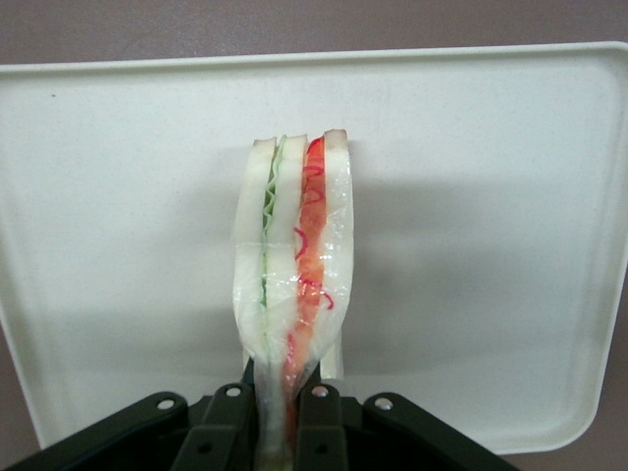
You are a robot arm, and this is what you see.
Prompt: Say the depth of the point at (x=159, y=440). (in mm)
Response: Approximately 101 mm.

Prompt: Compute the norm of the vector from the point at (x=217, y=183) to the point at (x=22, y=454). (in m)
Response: My estimate is 0.238 m.

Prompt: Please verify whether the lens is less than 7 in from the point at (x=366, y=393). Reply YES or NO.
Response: NO

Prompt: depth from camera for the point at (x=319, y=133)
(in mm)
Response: Depth: 210 mm.

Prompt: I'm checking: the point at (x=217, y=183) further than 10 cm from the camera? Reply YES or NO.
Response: YES

